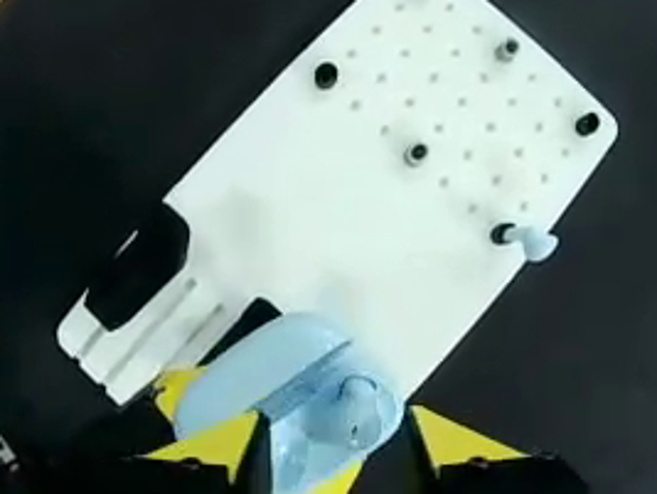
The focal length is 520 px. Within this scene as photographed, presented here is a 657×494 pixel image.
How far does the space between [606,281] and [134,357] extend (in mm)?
259

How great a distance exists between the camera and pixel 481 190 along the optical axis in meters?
0.257

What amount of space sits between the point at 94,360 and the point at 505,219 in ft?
0.741

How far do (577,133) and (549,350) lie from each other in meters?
0.120

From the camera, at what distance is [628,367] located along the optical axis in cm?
26.4

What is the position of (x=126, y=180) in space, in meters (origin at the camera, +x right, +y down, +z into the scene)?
(-0.108, -0.035, 0.262)

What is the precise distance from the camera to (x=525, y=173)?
0.258m

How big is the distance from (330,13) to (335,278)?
14.4 cm

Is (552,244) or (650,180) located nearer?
(552,244)

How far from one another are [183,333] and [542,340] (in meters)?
0.188

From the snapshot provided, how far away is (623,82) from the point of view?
26.8 centimetres

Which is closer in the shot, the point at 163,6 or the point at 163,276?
the point at 163,276

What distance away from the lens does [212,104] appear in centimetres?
26.4

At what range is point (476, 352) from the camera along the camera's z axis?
0.856ft

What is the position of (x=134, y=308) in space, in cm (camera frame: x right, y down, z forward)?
(-9.0, 2.9, 22.9)

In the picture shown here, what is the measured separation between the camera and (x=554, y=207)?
25.8cm

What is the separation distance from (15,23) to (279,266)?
0.229 meters

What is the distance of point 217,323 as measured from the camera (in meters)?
0.253

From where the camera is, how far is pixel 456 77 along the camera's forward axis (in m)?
0.259

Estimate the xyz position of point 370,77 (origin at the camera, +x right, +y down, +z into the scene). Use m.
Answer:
(0.021, -0.087, 0.258)

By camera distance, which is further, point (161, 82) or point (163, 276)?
point (161, 82)
